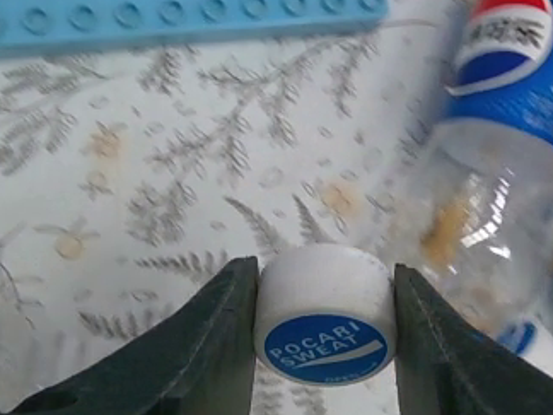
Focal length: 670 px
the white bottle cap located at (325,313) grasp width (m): 0.03
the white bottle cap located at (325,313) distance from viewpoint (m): 0.13
